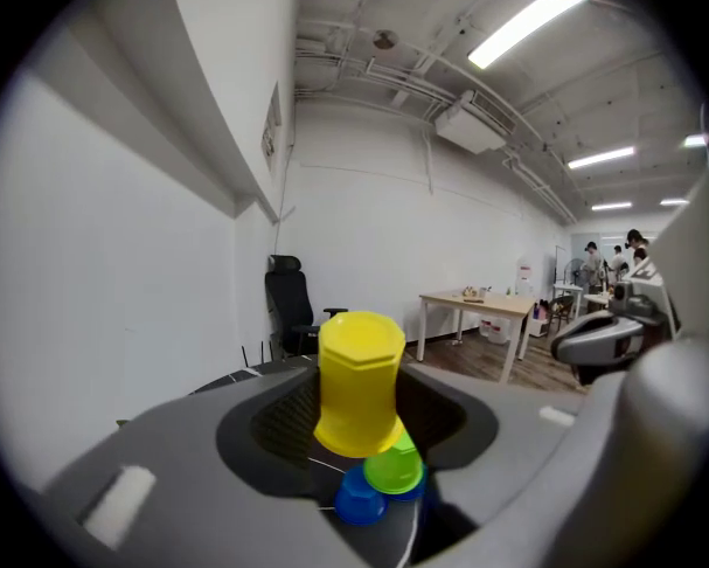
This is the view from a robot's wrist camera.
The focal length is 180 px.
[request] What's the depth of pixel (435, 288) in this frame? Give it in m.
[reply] around 2.119 m
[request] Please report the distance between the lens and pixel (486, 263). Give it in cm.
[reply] around 236.1 cm
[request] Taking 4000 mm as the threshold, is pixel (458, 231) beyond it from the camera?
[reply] no
